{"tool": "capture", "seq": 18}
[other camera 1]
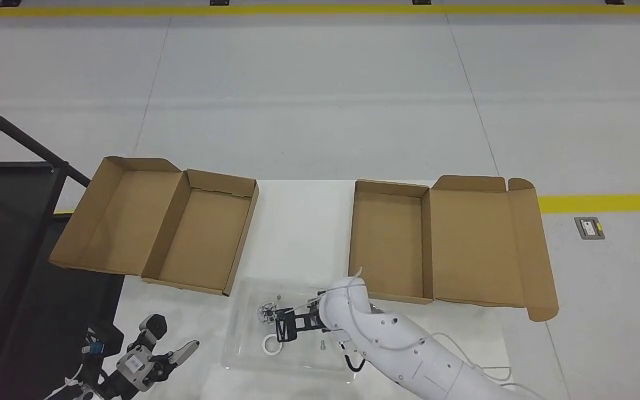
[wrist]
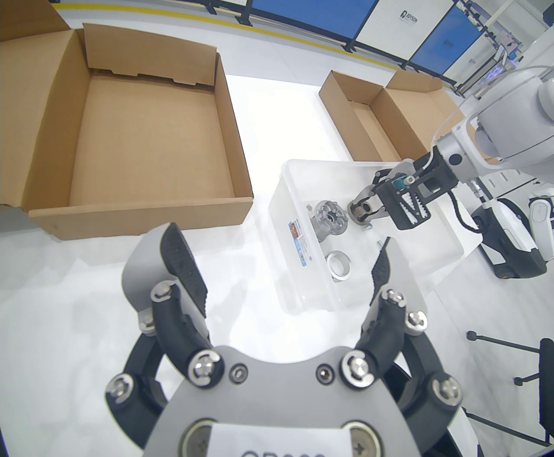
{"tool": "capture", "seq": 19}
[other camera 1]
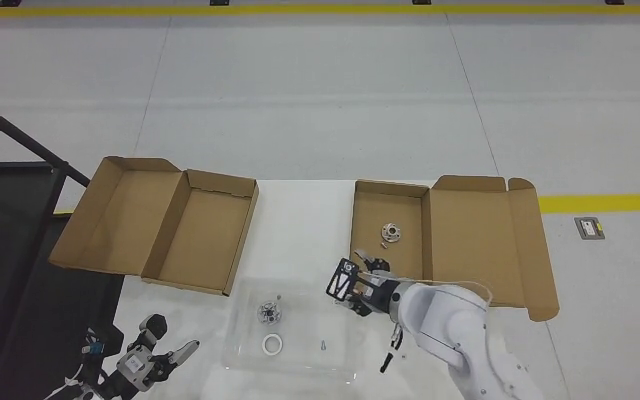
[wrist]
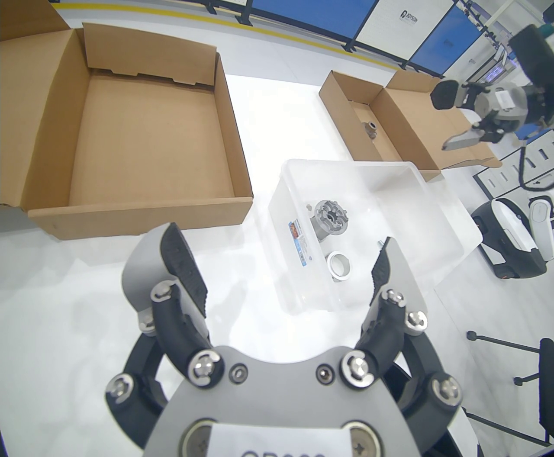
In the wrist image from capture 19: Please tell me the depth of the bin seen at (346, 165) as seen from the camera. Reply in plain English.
Measured from the camera, the bin seen at (346, 165) is 12.4 inches away.

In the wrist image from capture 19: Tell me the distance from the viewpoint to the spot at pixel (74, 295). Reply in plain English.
From where the picture was taken, the spot at pixel (74, 295) is about 8.4 inches away.

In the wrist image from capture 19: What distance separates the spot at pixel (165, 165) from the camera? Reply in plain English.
The z-distance from the camera to the spot at pixel (165, 165) is 12.0 inches.

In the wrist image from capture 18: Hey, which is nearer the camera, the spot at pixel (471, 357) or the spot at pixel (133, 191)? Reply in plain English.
Between the spot at pixel (471, 357) and the spot at pixel (133, 191), the lens is nearest to the spot at pixel (133, 191).

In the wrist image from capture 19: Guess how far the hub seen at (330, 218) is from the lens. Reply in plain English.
In camera coordinates, the hub seen at (330, 218) has a depth of 12.1 inches.

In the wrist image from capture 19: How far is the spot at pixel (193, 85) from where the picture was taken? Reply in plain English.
Along the camera's viewing axis, the spot at pixel (193, 85) is 15.1 inches out.

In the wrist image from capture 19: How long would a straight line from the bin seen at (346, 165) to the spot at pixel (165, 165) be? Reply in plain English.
The distance separating the bin seen at (346, 165) and the spot at pixel (165, 165) is roughly 10.8 inches.

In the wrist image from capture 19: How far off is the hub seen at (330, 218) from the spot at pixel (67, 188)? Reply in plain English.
The 3D distance between the spot at pixel (67, 188) and the hub seen at (330, 218) comes to 13.7 inches.

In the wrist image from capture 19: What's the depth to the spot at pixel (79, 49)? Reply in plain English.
The depth at the spot at pixel (79, 49) is 10.9 inches.

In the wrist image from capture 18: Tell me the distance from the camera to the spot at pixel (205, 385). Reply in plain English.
In camera coordinates, the spot at pixel (205, 385) has a depth of 2.2 inches.

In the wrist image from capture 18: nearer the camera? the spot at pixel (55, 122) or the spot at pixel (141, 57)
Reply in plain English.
Between the spot at pixel (55, 122) and the spot at pixel (141, 57), the one that comes first in depth is the spot at pixel (55, 122).

